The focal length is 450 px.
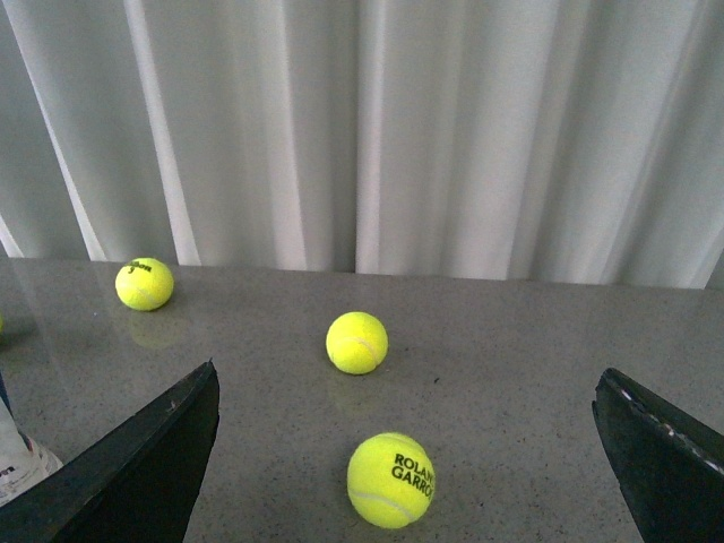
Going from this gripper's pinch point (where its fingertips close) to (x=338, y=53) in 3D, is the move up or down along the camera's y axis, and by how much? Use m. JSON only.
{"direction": "up", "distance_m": 0.300}

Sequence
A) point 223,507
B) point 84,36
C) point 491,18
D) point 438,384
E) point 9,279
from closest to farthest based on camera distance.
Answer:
1. point 223,507
2. point 438,384
3. point 491,18
4. point 84,36
5. point 9,279

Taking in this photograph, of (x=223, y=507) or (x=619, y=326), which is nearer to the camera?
(x=223, y=507)

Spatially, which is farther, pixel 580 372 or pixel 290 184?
pixel 290 184

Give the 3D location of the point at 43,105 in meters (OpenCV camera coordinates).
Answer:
(-0.406, -0.218, 0.568)

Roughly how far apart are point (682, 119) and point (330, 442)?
60.0cm

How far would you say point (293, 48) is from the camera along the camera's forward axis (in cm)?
52.3

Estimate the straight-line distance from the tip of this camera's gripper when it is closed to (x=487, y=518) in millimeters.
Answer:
324

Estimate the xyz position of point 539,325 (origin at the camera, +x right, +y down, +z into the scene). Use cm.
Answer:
(23.1, 6.3, 58.9)

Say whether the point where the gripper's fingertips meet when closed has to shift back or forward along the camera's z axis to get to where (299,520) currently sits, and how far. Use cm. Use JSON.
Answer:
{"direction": "forward", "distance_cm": 25.3}

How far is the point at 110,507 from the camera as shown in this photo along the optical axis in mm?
64

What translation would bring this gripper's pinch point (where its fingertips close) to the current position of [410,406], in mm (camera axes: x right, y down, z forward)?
(41, 110, 360)

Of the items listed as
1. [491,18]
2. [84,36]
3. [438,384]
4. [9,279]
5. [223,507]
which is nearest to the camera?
[223,507]

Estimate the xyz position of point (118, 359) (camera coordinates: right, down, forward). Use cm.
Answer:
(-28.1, 9.4, 51.4)

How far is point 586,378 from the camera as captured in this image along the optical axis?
0.50 meters

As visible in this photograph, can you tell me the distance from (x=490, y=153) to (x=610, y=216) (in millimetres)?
197

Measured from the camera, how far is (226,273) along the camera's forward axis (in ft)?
2.25

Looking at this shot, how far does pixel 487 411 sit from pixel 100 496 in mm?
440

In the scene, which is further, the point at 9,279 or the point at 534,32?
the point at 9,279

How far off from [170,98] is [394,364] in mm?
430

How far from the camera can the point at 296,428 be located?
43.3 centimetres

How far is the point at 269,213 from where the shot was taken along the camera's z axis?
26.83 inches

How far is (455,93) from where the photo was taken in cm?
57.4

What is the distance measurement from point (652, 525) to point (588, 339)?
537mm

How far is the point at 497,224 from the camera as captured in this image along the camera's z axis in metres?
0.65

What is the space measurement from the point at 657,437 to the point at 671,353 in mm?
571

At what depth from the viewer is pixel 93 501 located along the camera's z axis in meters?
0.06
